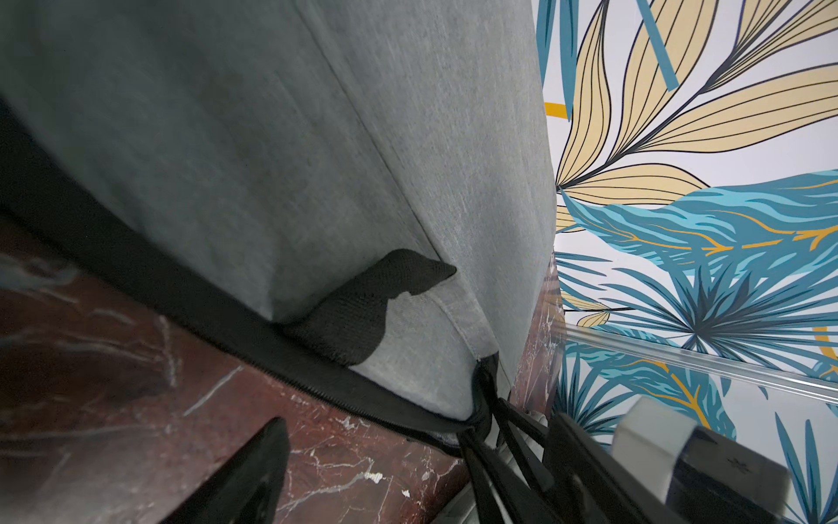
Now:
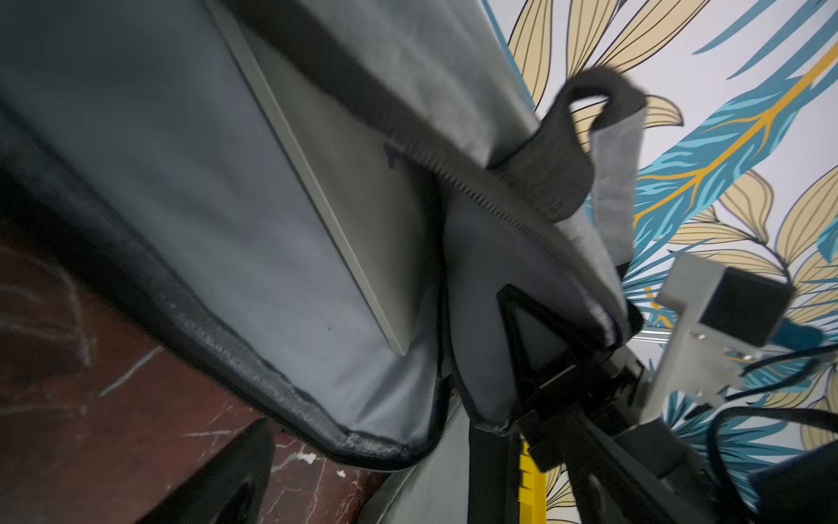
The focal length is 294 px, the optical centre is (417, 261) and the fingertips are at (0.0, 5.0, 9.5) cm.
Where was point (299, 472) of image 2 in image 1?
[365, 491]
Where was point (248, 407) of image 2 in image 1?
[320, 425]
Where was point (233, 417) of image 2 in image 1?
[304, 437]
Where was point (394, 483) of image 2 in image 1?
[458, 510]
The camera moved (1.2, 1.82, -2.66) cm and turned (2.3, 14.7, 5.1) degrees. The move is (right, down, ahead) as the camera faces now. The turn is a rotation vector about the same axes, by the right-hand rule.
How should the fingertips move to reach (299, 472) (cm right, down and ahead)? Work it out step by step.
Match in image 1: (365, 491)
Lens distortion: small
Without the rotation = (365, 491) rotated by (-2.3, -14.7, -5.1) degrees = (303, 537)
Disparity in y = 537 - 472 = 65 px
Pixels from centre = 537 - 261 = 276 px
Depth = (focal length * move down - pixels from centre * move ahead) / disparity = (294 * 1.82 - 276 * (-2.66)) / 65 = (535.08 - (-734.16)) / 65 = 1269.24 / 65 = 19.5 cm
Right of the camera ≈ -7.9 cm
Down from the camera ≈ 13.2 cm
From the fingertips = (right, down, depth) - fingertips = (-7.9, 13.2, 19.5) - (0.0, 5.0, 9.5) = (-7.9, 8.2, 10.0) cm
Between the fingers? no
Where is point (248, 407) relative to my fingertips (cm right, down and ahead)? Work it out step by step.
Match in image 1: (320, 425)
Lens distortion: small
Without the rotation = (320, 425) rotated by (-2.3, -14.7, -5.1) degrees = (241, 476)
Disparity in y = 476 - 407 = 69 px
Pixels from centre = 476 - 261 = 215 px
Depth = (focal length * move down - pixels from centre * move ahead) / disparity = (294 * 1.82 - 215 * (-2.66)) / 69 = (535.08 - (-571.9)) / 69 = 1106.98 / 69 = 16.0 cm
Right of the camera ≈ -9.2 cm
Down from the camera ≈ 7.5 cm
From the fingertips = (right, down, depth) - fingertips = (-9.2, 7.5, 16.0) - (0.0, 5.0, 9.5) = (-9.2, 2.5, 6.5) cm
Between the fingers? no
